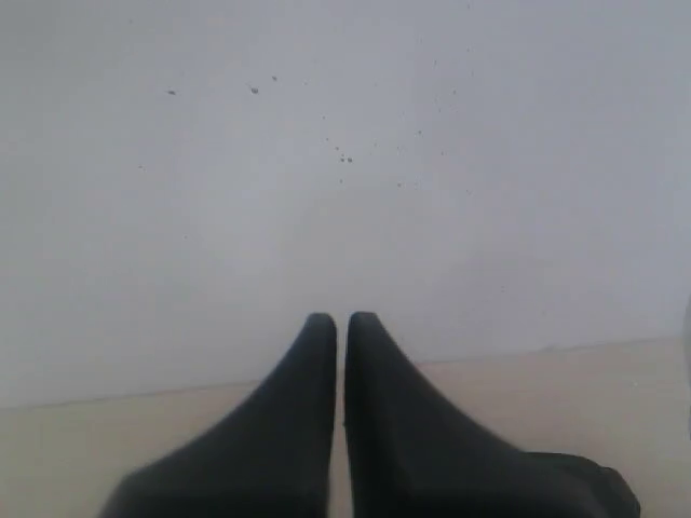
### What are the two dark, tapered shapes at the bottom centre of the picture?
They are the fingers of the gripper.

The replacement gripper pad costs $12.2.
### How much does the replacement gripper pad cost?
$12.2

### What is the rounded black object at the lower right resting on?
It is resting on the light tan surface.

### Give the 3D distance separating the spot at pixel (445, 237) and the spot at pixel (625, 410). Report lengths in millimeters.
310 mm

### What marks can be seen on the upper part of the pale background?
Small dark specks are scattered across it.

